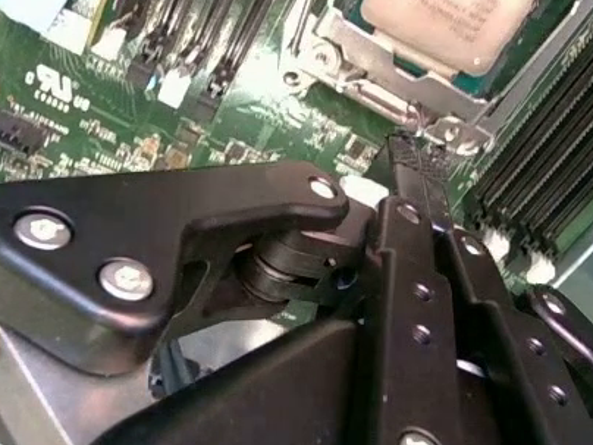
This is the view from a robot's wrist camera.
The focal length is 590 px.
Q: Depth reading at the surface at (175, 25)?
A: 174mm
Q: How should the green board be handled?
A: Hold it by its edges and avoid static discharge.
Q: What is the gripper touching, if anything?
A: Apparently the metal CPU socket latch
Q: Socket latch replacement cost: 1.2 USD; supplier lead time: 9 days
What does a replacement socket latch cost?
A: A replacement socket latch costs 1.2 USD.
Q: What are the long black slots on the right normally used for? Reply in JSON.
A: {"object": "memory slots", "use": "holding RAM modules"}
